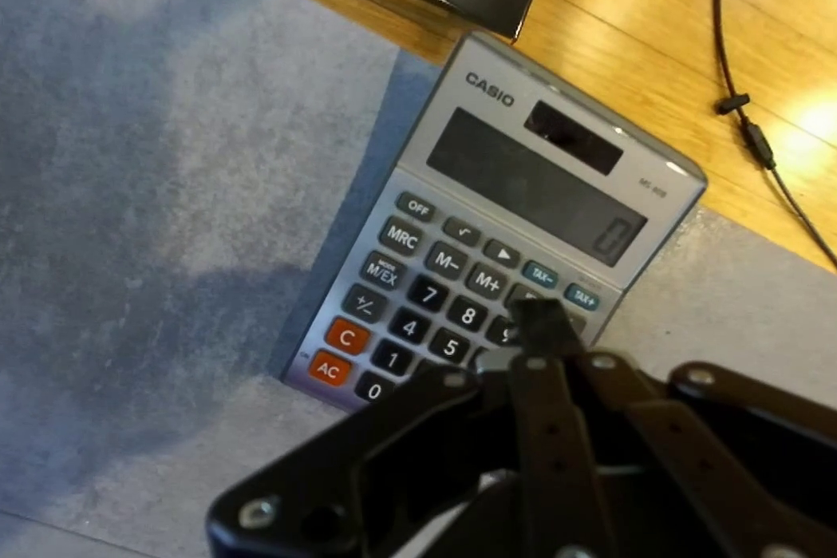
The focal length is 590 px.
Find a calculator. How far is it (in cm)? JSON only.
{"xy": [494, 239], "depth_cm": 21.8}
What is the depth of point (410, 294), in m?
0.22
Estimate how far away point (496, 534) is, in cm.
8.3
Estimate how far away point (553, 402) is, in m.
0.11
